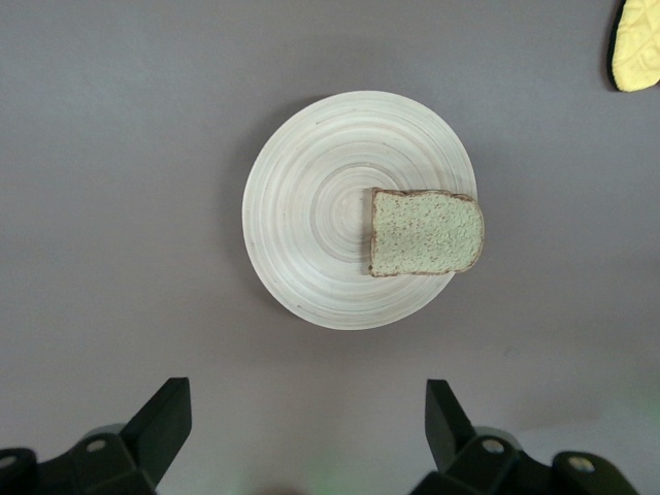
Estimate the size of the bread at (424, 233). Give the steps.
Actual size ≈ 14.1 cm
Edge pixels: (373, 232), (483, 236)
Size in pixels = √((483 − 373)² + (236 − 232)²) = 110 px
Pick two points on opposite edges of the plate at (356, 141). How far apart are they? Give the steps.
Actual size ≈ 29.7 cm
Edge pixels: (320, 325), (390, 94)
Size in pixels = √((390 − 320)² + (325 − 94)²) = 241 px
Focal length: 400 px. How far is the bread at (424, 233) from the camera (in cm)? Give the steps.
Depth = focal length × actual size ÷ size in pixels = 400 × 14.1 ÷ 110 = 51.3 cm
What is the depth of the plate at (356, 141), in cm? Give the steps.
Depth = focal length × actual size ÷ size in pixels = 400 × 29.7 ÷ 241 = 49.3 cm
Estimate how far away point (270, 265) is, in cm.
49.6
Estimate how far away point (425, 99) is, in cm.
51.1
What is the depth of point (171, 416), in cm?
13.5
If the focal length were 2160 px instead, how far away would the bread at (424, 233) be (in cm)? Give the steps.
Depth = focal length × actual size ÷ size in pixels = 2160 × 14.1 ÷ 110 = 276.9 cm
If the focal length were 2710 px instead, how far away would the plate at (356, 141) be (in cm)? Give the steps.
Depth = focal length × actual size ÷ size in pixels = 2710 × 29.7 ÷ 241 = 334.0 cm
